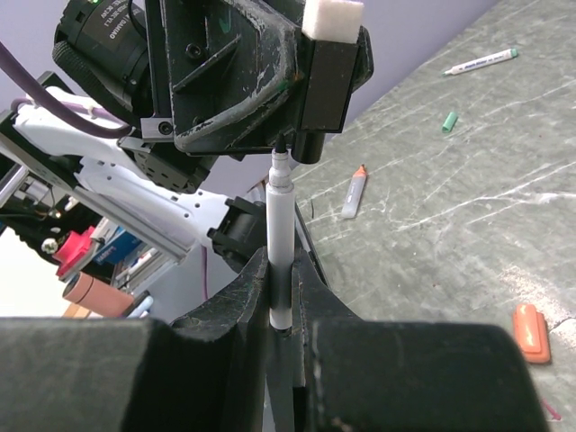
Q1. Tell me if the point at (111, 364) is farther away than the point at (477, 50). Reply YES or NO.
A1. NO.

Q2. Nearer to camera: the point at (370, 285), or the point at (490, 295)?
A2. The point at (490, 295).

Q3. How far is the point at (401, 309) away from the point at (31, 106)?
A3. 457 millimeters.

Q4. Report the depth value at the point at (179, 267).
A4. 781 millimeters.

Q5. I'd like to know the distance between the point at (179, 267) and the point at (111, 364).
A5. 793 millimeters.

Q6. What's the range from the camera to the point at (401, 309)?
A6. 397 millimeters.

